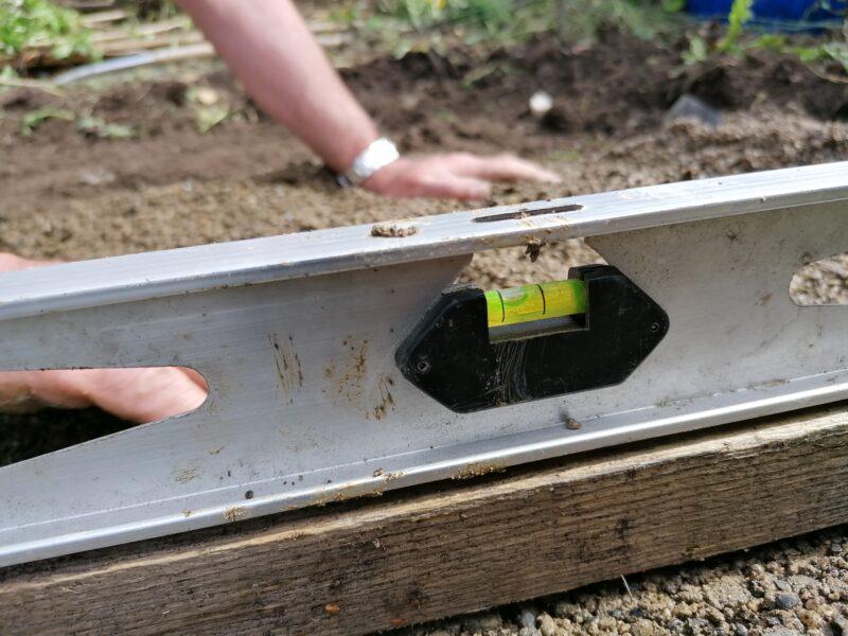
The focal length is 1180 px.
the silver watch @ (369,162) observed depth (metres) ... 1.043
the spot at pixel (88,498) observed depth (metres) ... 0.673
the spot at pixel (685,302) observed depth (metres) ... 0.704
the spot at pixel (436,505) observed depth (metres) ... 0.700
the spot at pixel (796,371) observed depth (metres) ... 0.742
